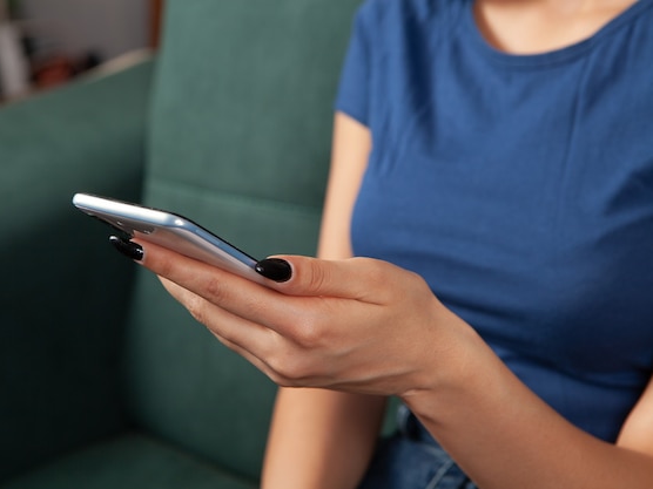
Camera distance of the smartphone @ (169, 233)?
Approximately 72.0 cm.
